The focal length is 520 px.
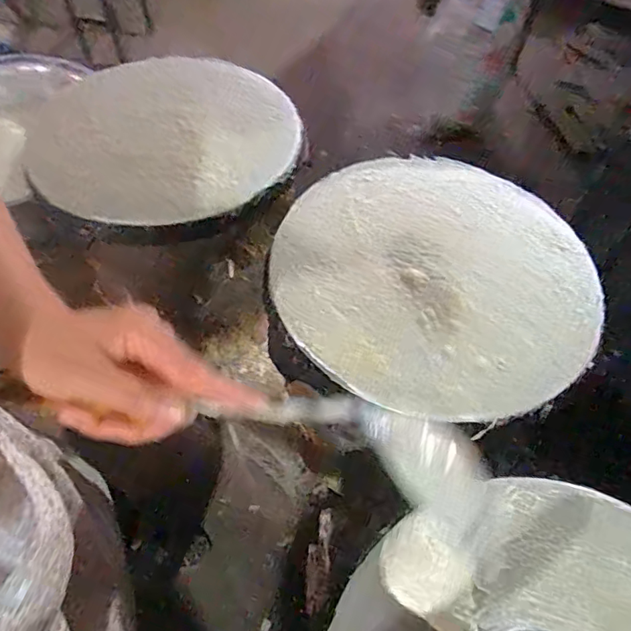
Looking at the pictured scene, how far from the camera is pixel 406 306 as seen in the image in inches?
22.59

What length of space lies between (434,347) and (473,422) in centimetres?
8.6

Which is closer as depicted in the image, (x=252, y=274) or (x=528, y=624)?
(x=528, y=624)

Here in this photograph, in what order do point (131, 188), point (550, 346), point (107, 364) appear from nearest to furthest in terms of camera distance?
point (107, 364), point (550, 346), point (131, 188)

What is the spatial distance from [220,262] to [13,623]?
1.613ft

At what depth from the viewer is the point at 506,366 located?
536 mm

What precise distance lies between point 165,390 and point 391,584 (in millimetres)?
263

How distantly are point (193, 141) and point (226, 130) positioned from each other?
0.06m

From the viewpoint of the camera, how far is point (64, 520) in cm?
47.6

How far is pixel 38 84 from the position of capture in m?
1.13

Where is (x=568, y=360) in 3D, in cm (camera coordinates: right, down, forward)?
(26.8, 4.8, 54.5)

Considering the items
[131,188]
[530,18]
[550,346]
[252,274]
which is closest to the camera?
[550,346]

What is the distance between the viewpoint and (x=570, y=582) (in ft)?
1.40

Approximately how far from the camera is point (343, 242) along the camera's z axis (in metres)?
0.63

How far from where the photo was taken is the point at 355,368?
0.53m

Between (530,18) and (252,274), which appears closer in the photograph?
(252,274)

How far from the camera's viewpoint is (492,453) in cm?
49.6

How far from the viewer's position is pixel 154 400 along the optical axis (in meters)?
0.29

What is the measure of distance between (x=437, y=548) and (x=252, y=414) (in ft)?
0.77

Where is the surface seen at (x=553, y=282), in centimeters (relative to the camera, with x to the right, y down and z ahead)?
(27.7, -3.9, 59.9)

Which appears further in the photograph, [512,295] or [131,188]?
[131,188]

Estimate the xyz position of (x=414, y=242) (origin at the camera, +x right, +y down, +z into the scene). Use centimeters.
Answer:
(12.0, -8.9, 62.3)

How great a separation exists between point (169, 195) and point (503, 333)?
44.6 cm
